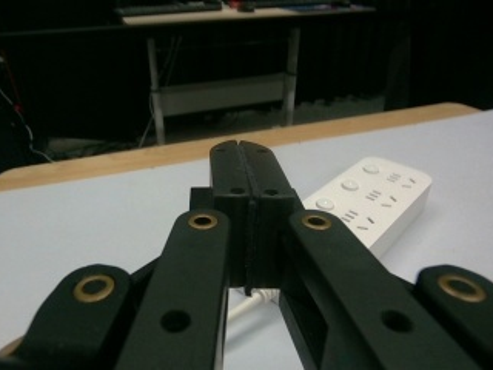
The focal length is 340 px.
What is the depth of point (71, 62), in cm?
180.8
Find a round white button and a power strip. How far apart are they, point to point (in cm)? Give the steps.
Round white button: pixel (325, 201), depth: about 28.3 cm
Power strip: pixel (376, 196), depth: about 29.0 cm
Gap in the image plane: about 4.7 cm
Depth gap = 29.0 - 28.3 = 0.7 cm
Distance = sqrt(gap in the image plane^2 + depth gap^2) = sqrt(4.7^2 + 0.7^2) = 4.8 cm
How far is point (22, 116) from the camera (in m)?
1.780
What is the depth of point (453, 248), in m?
0.275
